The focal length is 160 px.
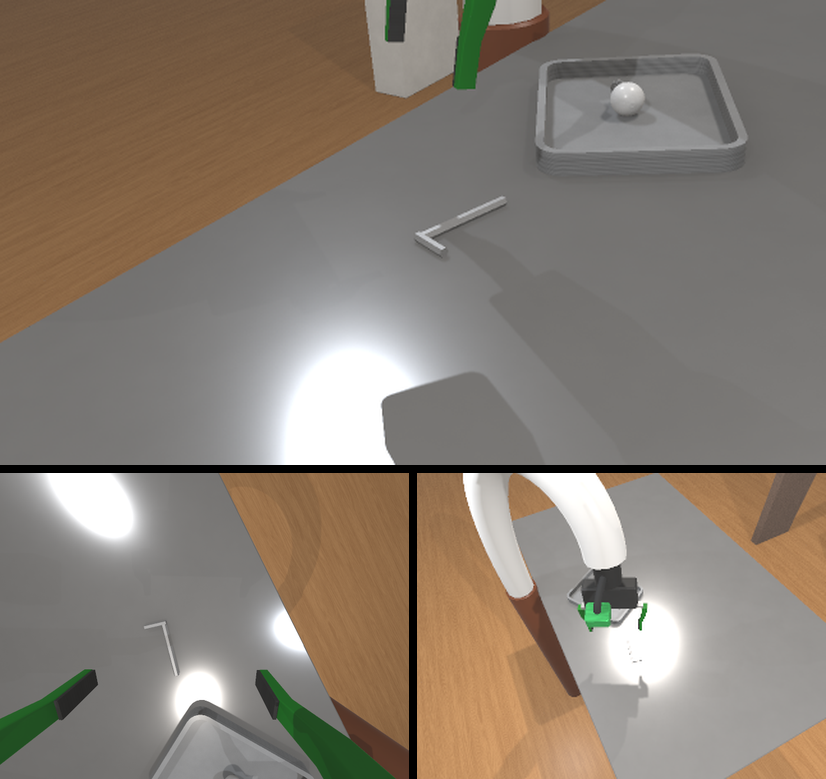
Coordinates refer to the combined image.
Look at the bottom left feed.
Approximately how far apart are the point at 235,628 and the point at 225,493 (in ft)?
0.526

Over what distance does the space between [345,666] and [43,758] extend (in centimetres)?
132.5

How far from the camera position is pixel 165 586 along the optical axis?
0.657ft

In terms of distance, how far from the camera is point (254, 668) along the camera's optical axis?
0.682 ft

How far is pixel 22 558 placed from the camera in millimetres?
200

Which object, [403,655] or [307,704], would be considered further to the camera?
[403,655]

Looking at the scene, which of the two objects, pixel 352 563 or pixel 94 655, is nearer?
pixel 94 655

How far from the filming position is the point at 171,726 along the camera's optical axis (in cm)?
21.6

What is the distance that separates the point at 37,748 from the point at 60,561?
25.5 centimetres

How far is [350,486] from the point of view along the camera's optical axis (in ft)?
2.947

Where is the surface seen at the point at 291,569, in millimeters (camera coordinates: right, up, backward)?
(508, 329, -940)

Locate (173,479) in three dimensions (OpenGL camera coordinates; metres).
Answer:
(-0.036, 0.172, -0.190)

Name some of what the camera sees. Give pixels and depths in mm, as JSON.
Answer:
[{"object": "hex key", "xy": [167, 642], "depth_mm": 200}]

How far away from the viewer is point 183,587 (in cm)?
20.0

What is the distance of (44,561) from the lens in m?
0.200

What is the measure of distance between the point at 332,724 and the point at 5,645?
17.28 inches

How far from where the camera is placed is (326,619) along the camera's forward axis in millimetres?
963

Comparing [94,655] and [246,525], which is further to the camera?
[246,525]
